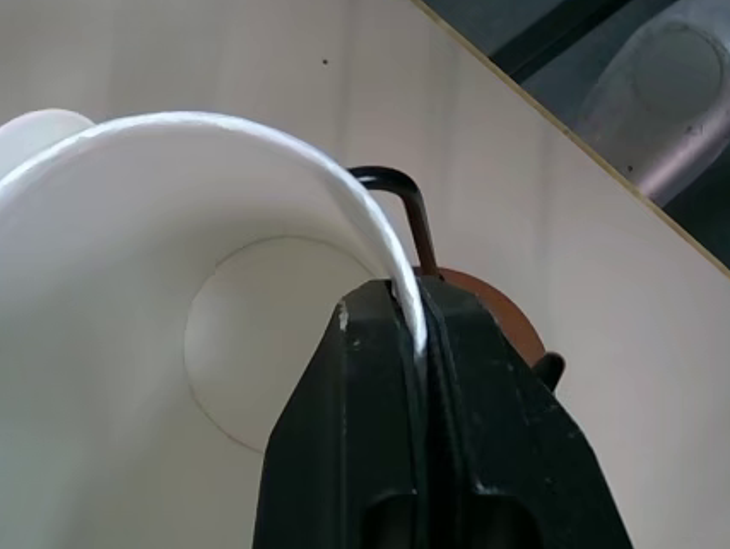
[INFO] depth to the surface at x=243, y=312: 15.0 centimeters
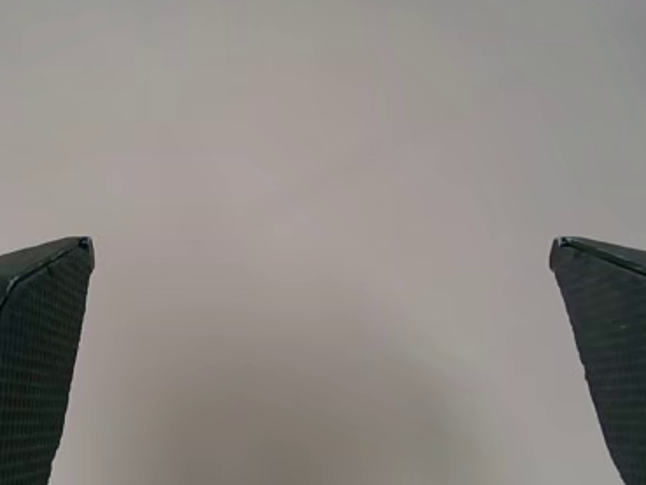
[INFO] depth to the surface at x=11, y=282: 7.3 centimeters
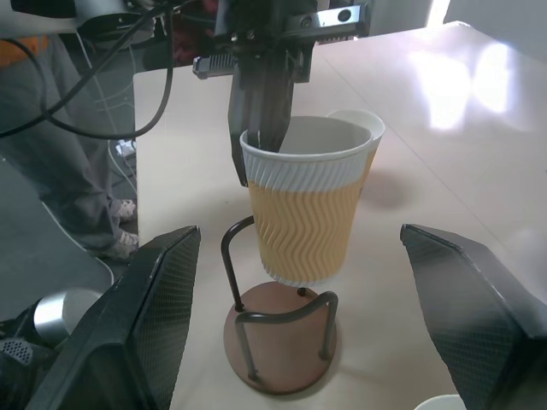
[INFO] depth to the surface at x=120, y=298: 6.4 centimeters
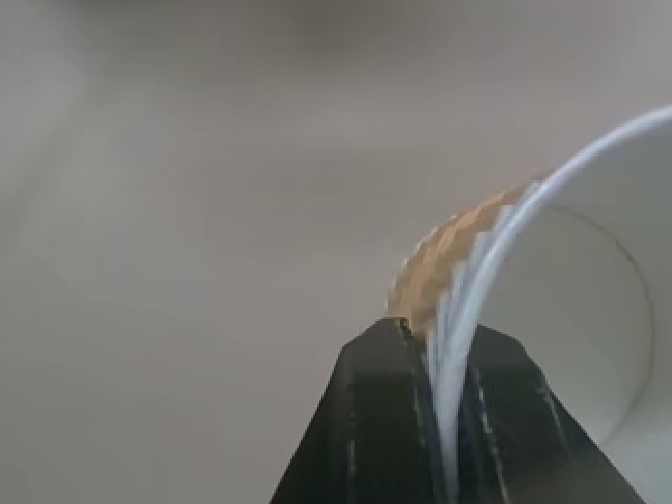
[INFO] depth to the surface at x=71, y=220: 17.5 centimeters
